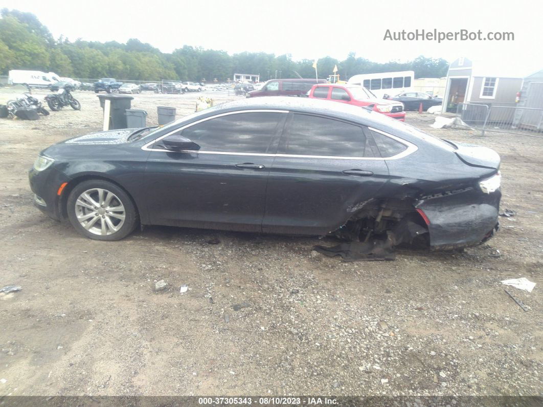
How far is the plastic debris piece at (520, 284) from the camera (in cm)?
366.4
